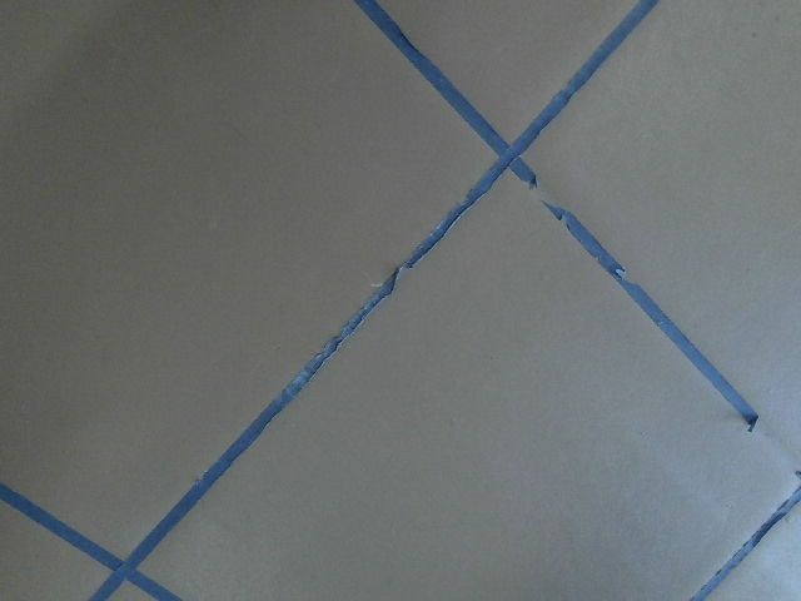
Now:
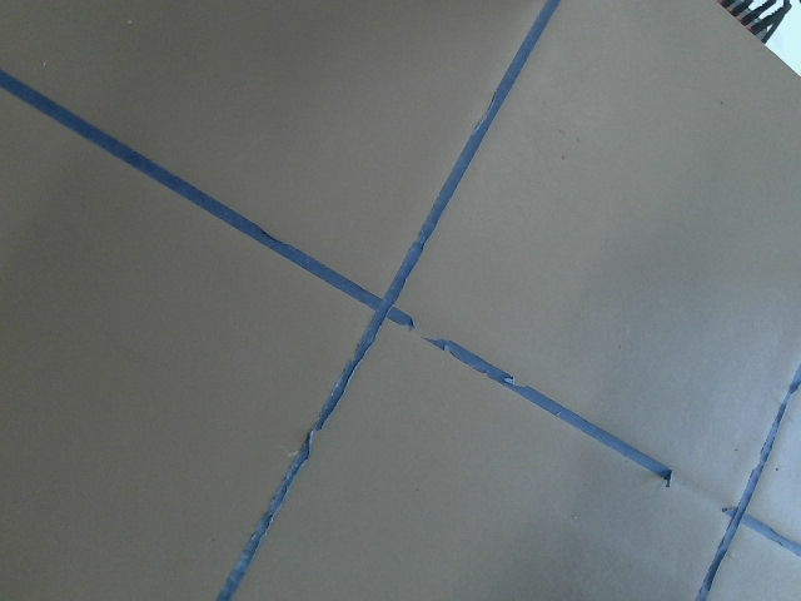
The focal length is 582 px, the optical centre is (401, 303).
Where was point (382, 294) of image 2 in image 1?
[511, 141]
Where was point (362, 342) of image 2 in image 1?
[476, 187]
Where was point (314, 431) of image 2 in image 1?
[404, 268]
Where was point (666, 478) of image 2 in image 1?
[750, 423]
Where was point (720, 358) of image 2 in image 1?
out of view
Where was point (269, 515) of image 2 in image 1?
[338, 340]
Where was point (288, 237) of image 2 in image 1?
[427, 47]
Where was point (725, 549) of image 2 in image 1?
[785, 511]
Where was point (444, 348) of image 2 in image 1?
[561, 218]
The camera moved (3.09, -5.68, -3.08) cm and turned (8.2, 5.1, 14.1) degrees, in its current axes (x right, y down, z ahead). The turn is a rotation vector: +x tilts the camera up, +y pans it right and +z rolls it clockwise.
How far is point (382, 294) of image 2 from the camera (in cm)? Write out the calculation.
Match in image 1: (511, 141)
Lens distortion: small
With the camera's turn undone = (511, 141) rotated by (-8.2, -5.1, -14.1) degrees = (425, 214)
Shift in y = 214 - 294 = -80 px
Pixels from centre = 214 - 303 = -89 px
Depth = (focal length × move down - pixels from centre × move ahead) / shift = (582 × (-5.68) - (-89) × (-3.08)) / (-80) = (-3305.76 - 274.12) / (-80) = -3579.88 / (-80) = 44.7 cm
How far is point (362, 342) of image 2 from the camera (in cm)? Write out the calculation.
Match in image 1: (476, 187)
Lens distortion: small
With the camera's turn undone = (476, 187) rotated by (-8.2, -5.1, -14.1) degrees = (404, 263)
Shift in y = 263 - 342 = -79 px
Pixels from centre = 263 - 303 = -40 px
Depth = (focal length × move down - pixels from centre × move ahead) / shift = (582 × (-5.68) - (-40) × (-3.08)) / (-79) = (-3305.76 - 123.2) / (-79) = -3428.96 / (-79) = 43.4 cm
